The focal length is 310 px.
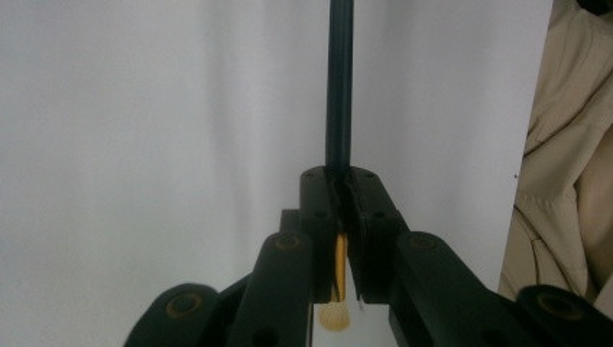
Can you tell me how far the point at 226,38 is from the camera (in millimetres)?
150

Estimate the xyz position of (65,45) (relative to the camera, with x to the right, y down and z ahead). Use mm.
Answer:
(-108, -57, 140)

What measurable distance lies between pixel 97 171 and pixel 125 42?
0.06 meters

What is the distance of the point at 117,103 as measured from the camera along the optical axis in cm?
14.6

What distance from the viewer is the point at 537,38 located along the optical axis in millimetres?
176

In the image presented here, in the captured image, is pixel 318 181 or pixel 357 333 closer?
pixel 318 181

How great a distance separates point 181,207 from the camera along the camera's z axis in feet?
0.51

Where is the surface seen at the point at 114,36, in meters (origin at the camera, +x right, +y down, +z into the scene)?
(-0.087, -0.062, 0.142)

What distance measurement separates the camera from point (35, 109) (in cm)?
14.0

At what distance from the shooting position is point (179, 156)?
0.501ft

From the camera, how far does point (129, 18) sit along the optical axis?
14.2cm

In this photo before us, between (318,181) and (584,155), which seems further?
(584,155)

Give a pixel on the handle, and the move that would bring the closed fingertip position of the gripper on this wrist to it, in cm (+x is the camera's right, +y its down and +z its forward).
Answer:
[337,87], offset (-0.2, -3.0, -2.9)

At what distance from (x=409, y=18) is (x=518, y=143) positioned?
96 mm

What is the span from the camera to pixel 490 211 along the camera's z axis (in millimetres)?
183

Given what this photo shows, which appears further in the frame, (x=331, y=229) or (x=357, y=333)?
(x=357, y=333)

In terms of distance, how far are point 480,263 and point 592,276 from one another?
0.20m
